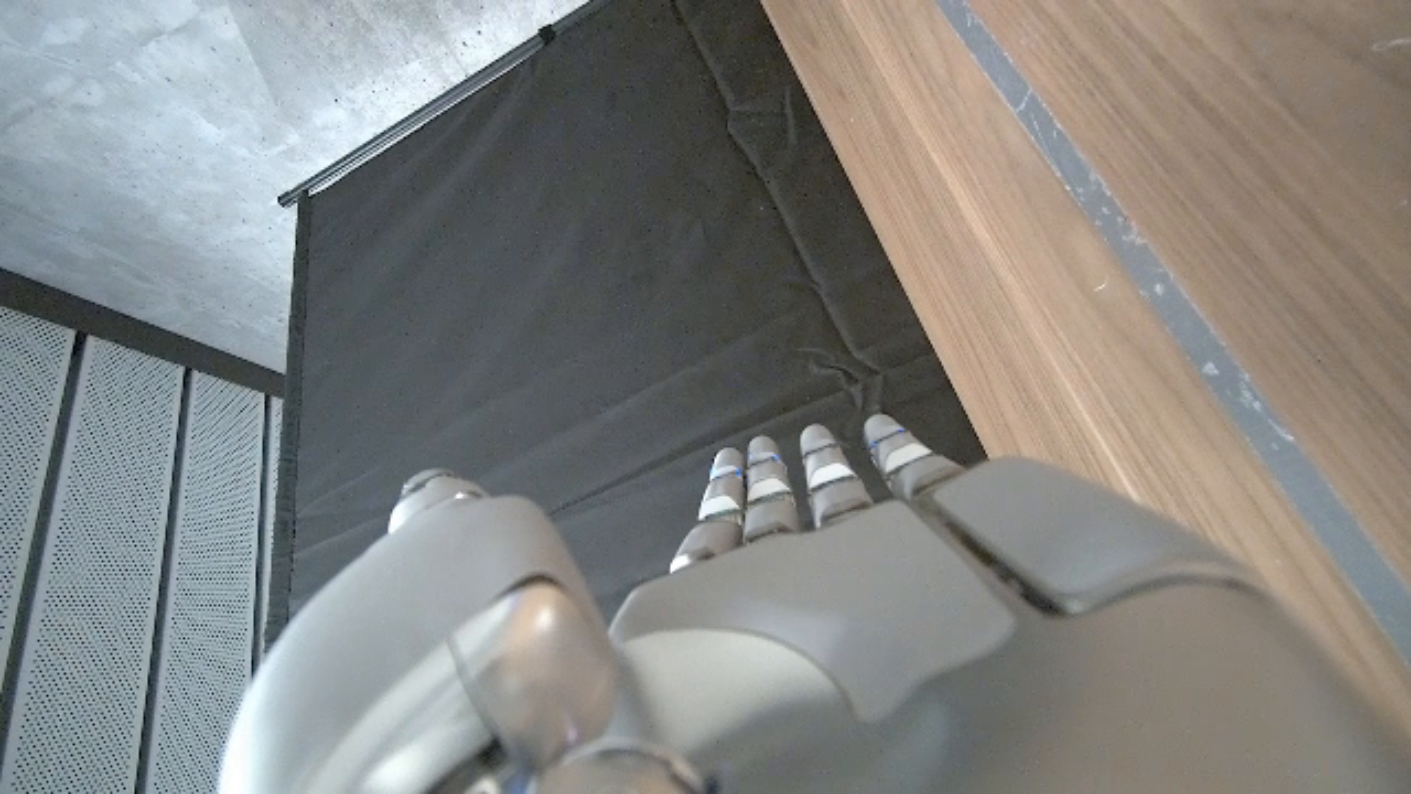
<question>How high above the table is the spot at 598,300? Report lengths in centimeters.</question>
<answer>33.6</answer>
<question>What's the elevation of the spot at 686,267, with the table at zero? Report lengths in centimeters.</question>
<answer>21.4</answer>
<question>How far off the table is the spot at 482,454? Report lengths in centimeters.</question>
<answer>52.8</answer>
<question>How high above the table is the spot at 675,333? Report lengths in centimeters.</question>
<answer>25.1</answer>
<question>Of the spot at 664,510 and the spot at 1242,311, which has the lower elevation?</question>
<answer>spot at 1242,311</answer>
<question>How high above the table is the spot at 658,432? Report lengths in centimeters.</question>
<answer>30.0</answer>
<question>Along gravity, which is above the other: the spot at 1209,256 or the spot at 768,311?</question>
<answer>spot at 768,311</answer>
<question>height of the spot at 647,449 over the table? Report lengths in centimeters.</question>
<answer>31.7</answer>
